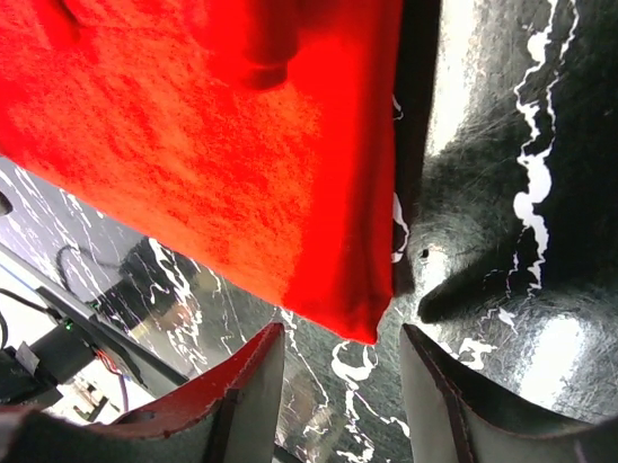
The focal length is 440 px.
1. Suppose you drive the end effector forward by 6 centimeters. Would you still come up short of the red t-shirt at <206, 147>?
No.
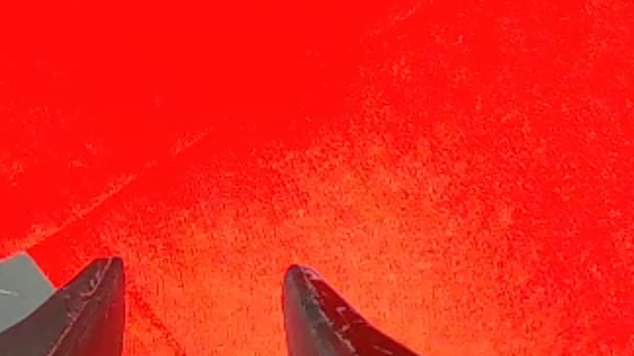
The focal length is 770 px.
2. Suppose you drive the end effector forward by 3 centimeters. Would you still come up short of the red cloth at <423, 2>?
Yes.
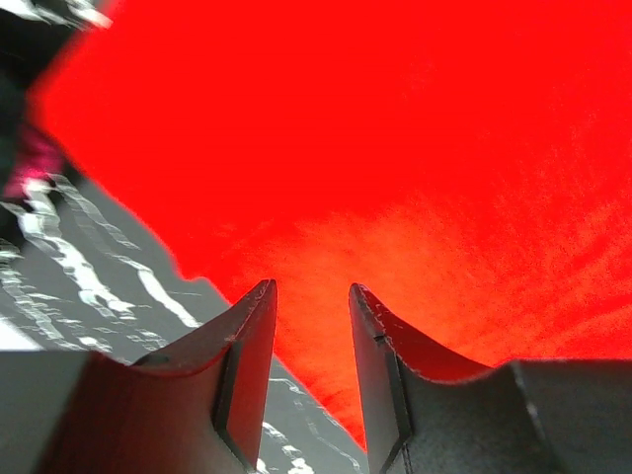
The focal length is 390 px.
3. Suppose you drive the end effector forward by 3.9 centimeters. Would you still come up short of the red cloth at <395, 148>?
Yes.
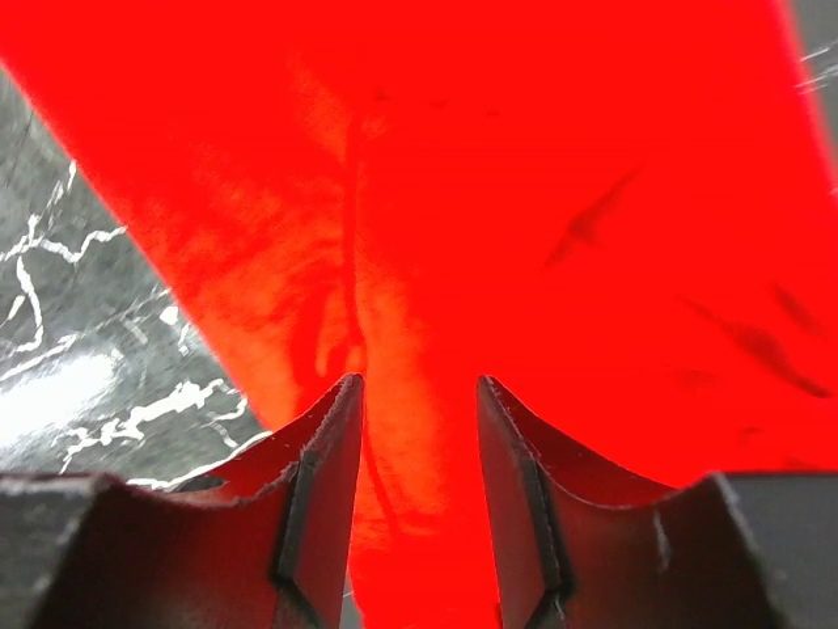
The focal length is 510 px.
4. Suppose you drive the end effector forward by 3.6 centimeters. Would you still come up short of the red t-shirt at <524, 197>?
Yes.
